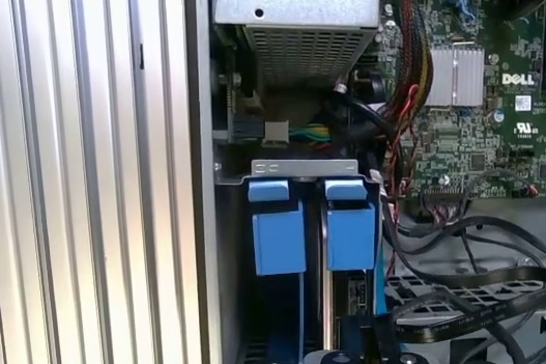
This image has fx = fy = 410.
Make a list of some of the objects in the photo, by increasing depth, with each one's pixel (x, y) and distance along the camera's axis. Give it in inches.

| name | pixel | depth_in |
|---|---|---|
| black cable | [361, 108] | 9.2 |
| silver heat sink | [458, 81] | 12.0 |
| black cable | [418, 230] | 12.5 |
| black cable | [473, 183] | 12.5 |

